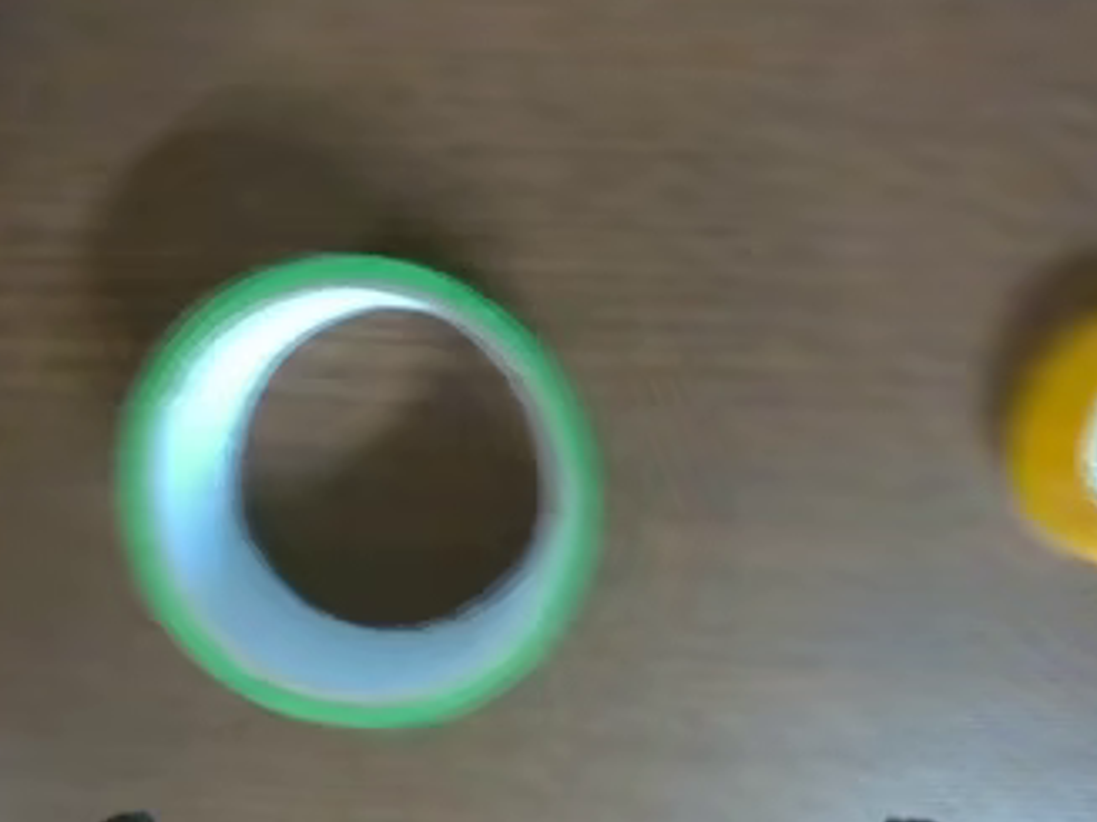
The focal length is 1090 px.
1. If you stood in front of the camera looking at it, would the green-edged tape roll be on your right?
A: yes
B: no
A
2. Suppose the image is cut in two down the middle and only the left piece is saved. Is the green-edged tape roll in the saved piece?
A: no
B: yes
B
